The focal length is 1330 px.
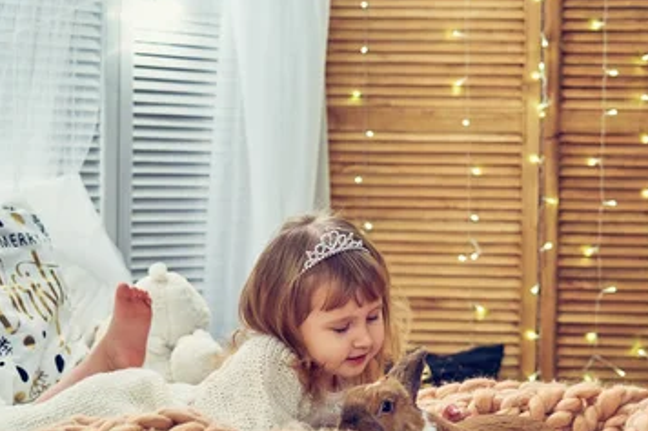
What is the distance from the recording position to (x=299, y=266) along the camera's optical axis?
2.06 meters

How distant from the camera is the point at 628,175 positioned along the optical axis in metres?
4.09

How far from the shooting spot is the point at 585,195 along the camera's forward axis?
13.4 feet

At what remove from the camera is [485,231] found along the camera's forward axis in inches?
163

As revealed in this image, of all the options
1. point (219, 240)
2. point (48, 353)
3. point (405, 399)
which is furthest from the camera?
point (219, 240)

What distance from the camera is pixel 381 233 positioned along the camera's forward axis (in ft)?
13.6

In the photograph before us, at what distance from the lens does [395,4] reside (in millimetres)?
4120

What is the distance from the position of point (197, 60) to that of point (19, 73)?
1.15 meters

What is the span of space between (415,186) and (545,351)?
65 cm

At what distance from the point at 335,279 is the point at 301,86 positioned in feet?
6.01

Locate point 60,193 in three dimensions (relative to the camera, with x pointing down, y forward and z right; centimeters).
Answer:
(-5, 299, -59)

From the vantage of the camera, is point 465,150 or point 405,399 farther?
point 465,150

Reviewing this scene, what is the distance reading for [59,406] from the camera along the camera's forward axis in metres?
1.83

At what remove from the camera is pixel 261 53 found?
3.75 meters

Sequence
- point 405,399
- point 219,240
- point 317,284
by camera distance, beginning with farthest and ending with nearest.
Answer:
point 219,240 > point 317,284 > point 405,399

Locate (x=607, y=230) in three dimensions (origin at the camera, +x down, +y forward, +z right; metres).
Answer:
(0.04, 4.09, 0.87)

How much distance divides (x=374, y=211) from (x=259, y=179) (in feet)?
1.84

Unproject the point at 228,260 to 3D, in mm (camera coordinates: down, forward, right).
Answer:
(128, 3732, -269)

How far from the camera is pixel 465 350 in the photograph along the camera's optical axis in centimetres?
393

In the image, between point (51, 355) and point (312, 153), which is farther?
point (312, 153)

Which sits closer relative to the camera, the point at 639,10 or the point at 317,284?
the point at 317,284

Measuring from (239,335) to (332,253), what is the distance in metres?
0.30

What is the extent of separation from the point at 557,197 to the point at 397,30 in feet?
2.35
